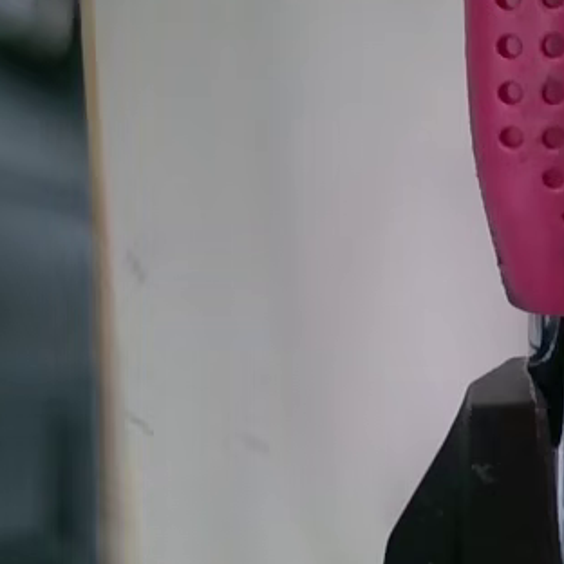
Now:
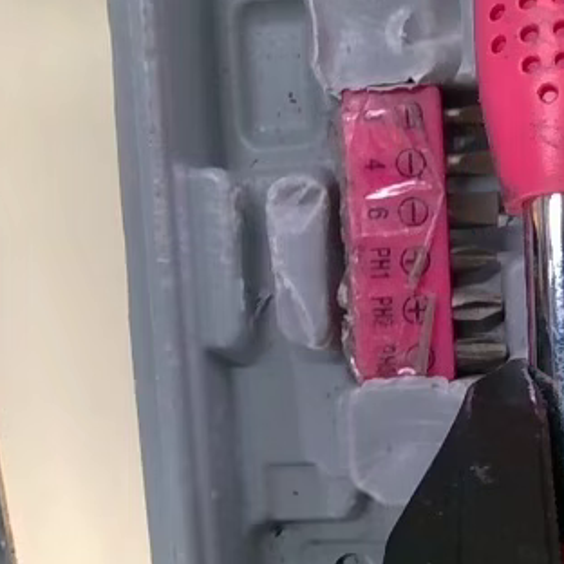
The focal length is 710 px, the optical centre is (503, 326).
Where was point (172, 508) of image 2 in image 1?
out of view
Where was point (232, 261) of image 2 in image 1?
out of view
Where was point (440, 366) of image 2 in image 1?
out of view
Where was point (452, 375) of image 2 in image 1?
out of view
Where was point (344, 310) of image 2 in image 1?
out of view
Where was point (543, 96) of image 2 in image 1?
moved
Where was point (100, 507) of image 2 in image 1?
out of view
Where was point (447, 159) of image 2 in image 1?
out of view
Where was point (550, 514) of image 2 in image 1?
on the gripper
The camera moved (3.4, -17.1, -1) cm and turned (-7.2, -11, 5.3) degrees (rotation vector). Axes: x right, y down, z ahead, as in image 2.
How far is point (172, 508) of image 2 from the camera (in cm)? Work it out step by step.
Match in image 1: out of view, so can't triangulate
Estimated depth ≈ 11.6 cm
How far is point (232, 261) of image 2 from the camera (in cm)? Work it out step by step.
Match in image 1: out of view, so can't triangulate
Estimated depth ≈ 12.0 cm
